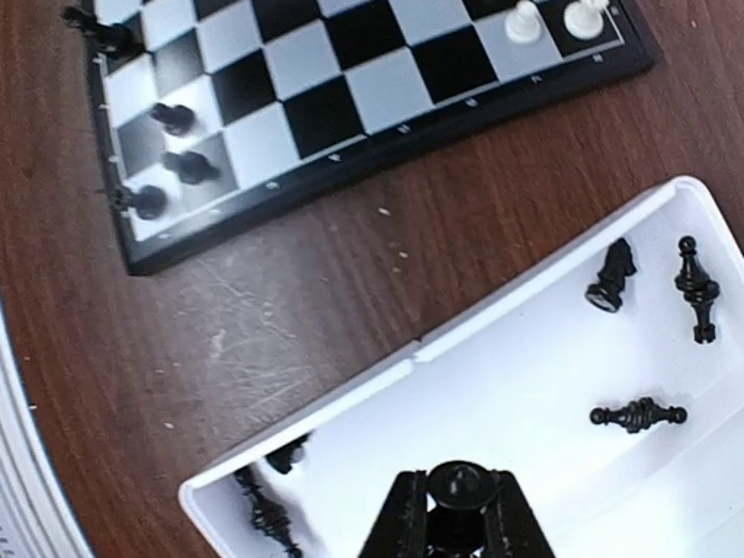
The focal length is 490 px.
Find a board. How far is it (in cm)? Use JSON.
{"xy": [324, 31], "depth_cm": 21.6}
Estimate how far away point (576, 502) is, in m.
0.202
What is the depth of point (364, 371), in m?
0.224
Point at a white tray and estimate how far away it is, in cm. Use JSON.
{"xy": [727, 496], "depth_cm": 20.9}
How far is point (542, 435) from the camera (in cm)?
21.6
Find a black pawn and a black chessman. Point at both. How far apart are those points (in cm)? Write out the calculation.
Black pawn: at (605, 292), depth: about 21.0 cm
Black chessman: at (698, 289), depth: about 20.3 cm
Offset in the image plane: about 4.4 cm
Depth offset = 21.0 - 20.3 = 0.7 cm
Straight-line distance = sqrt(offset in the image plane^2 + depth offset^2) = sqrt(4.4^2 + 0.7^2) = 4.5 cm
